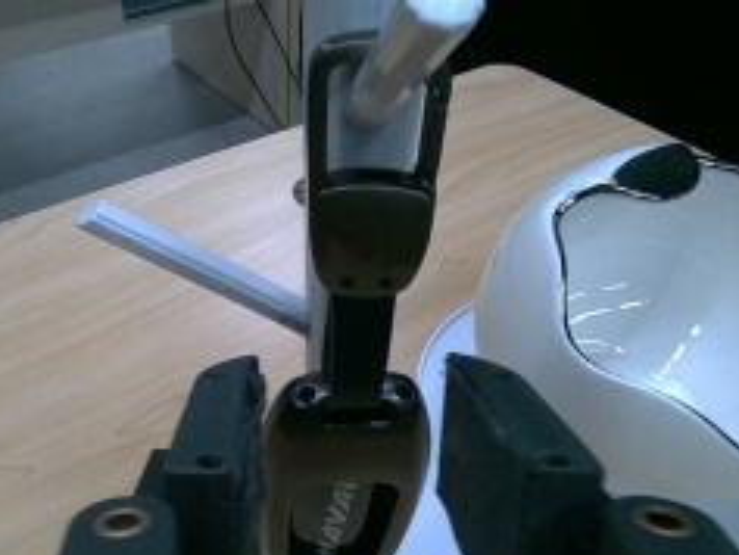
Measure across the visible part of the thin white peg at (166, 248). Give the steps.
Real span ≈ 5.0 cm
Edges: (84, 209), (303, 315)
Apparent span = √((303 - 84)² + (315 - 209)²) = 243 px
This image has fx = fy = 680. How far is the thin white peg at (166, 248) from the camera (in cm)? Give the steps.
Distance = focal length × real span / apparent span = 680 × 5.0 / 243 = 14.0 cm
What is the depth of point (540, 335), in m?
0.22
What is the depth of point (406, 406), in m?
0.14
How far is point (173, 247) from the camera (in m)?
0.14
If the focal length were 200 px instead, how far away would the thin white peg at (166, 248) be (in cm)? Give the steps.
Distance = focal length × real span / apparent span = 200 × 5.0 / 243 = 4.1 cm
